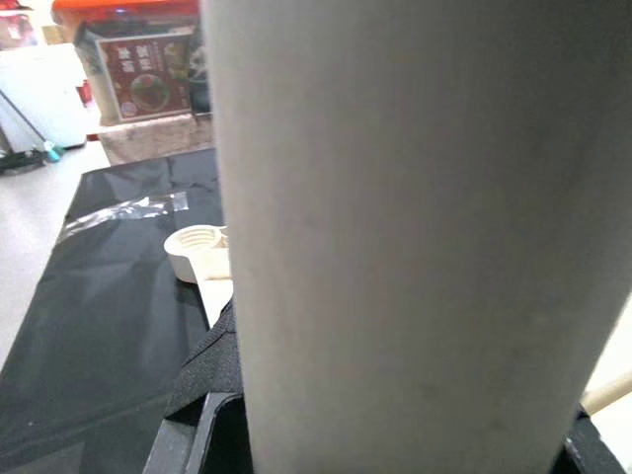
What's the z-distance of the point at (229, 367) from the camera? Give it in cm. 6.8 cm
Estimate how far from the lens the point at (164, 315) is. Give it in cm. 36.3 cm
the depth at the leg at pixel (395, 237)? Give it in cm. 4.4 cm
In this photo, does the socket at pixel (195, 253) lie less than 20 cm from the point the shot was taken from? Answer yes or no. no
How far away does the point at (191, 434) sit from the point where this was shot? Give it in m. 0.061 m
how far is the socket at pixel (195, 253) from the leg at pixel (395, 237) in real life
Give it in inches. 14.1 in
